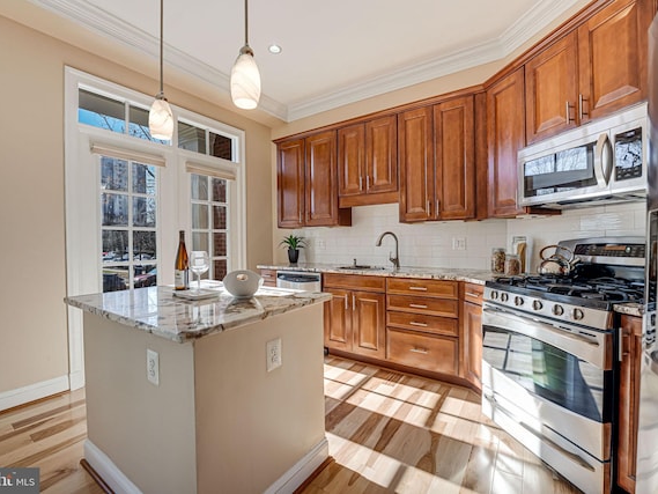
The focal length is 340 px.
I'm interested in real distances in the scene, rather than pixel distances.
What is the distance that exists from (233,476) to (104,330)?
0.89 metres

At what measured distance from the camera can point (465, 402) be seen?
7.96ft

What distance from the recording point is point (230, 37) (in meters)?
2.74

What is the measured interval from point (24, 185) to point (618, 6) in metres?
3.78

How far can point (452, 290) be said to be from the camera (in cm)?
262

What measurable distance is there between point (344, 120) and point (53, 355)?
329 cm

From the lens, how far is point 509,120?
98.7 inches

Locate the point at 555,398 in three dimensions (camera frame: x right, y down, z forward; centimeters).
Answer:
(115, 77, 170)

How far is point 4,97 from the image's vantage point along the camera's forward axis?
2294 millimetres

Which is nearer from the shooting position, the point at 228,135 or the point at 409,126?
the point at 409,126

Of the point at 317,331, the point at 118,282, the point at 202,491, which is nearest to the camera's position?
the point at 202,491

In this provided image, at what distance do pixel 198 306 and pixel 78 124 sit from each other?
2.21 m

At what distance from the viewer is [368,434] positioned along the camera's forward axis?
6.75 feet

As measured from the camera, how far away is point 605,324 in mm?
1479

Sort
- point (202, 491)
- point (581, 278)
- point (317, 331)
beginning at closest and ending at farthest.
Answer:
point (202, 491) → point (317, 331) → point (581, 278)

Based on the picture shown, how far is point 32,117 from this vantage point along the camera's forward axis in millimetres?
2421

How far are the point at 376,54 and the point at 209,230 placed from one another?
246 cm

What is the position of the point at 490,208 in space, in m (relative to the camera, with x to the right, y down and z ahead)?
(1.31, -0.31, 2.71)

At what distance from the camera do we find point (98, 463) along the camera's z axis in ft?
5.46

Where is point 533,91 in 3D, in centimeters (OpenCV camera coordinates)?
(139, -105, 229)

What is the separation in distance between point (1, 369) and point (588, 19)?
4283 millimetres

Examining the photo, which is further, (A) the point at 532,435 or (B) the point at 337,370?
(B) the point at 337,370

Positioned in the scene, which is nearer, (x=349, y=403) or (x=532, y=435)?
(x=532, y=435)
